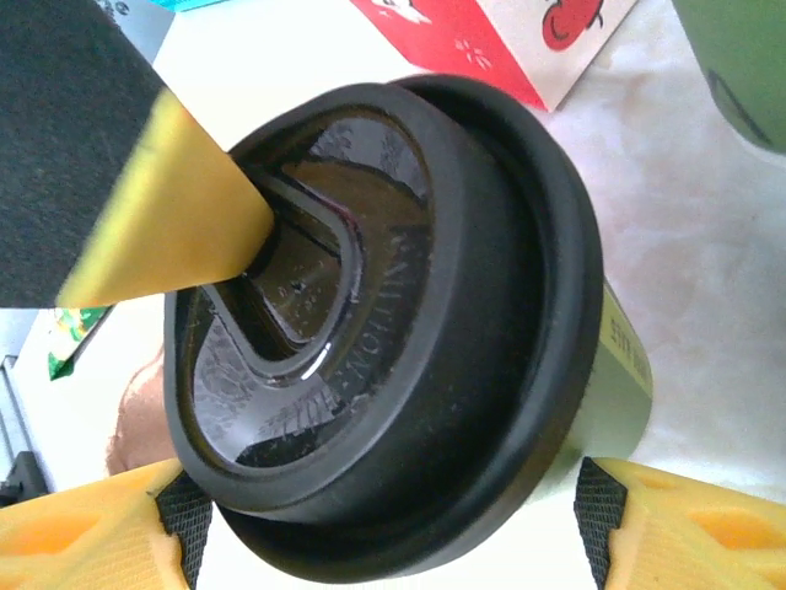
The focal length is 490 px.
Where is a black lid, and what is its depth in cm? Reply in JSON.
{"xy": [375, 390], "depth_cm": 6.3}
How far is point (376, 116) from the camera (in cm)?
7.7
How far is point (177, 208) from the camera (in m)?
0.074
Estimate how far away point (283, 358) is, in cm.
8.1
